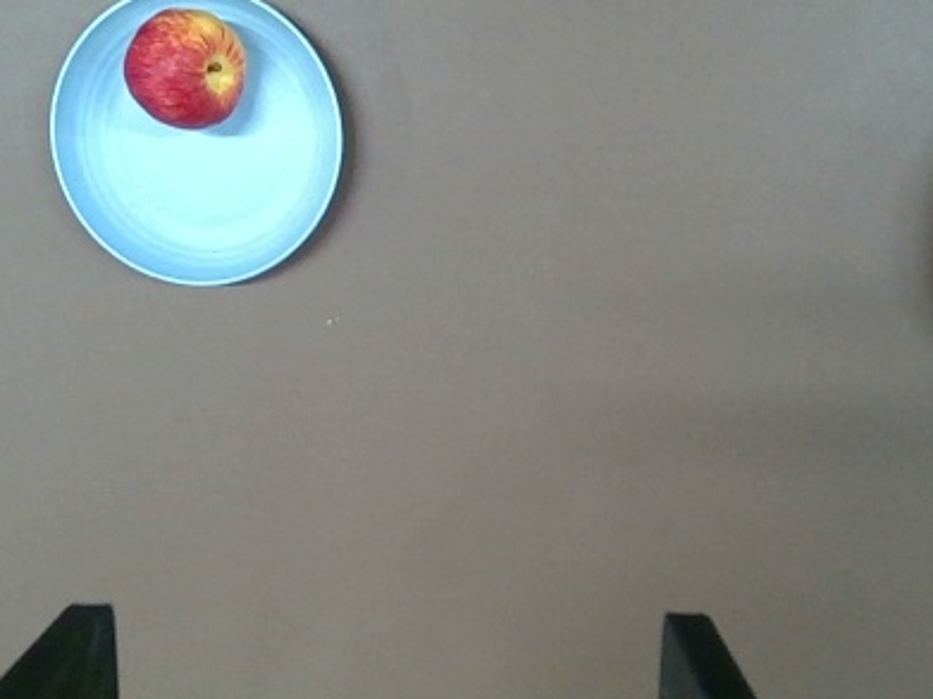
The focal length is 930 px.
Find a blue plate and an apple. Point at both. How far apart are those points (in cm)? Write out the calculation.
Blue plate: at (194, 208), depth ≈ 64.1 cm
Apple: at (184, 60), depth ≈ 56.7 cm
Gap across the image ≈ 8.4 cm
Depth gap = 64.1 - 56.7 = 7.4 cm
Total distance = √(gap across the image² + depth gap²) = √(8.4² + 7.4²) = 11.2 cm
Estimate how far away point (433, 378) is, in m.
0.657
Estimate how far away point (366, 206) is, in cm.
63.9
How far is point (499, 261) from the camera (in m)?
0.640
